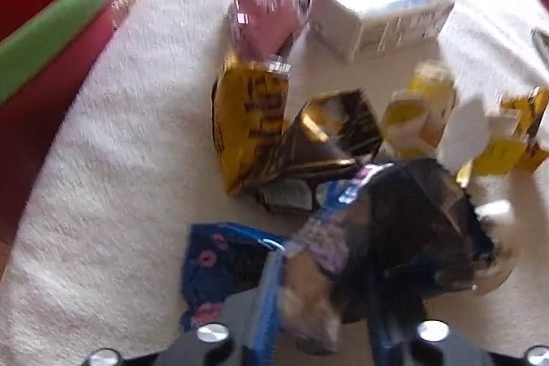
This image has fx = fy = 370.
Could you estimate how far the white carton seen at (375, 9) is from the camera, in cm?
22.3 centimeters
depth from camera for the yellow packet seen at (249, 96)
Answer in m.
0.154 meters
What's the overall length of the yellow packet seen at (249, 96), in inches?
2.1 inches
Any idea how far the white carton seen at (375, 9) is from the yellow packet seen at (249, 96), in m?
0.120 meters
